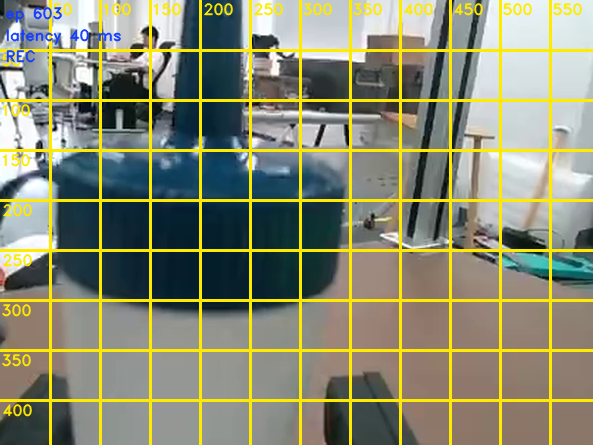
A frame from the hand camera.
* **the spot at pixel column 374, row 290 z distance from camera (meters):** 0.5
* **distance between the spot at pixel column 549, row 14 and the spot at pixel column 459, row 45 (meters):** 3.1
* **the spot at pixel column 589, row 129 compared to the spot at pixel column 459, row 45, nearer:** spot at pixel column 459, row 45
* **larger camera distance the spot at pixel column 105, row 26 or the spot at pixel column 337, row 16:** spot at pixel column 105, row 26
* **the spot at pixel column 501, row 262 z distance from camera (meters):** 2.9
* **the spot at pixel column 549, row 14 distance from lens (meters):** 3.2
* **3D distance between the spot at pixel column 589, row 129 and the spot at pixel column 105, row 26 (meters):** 5.0
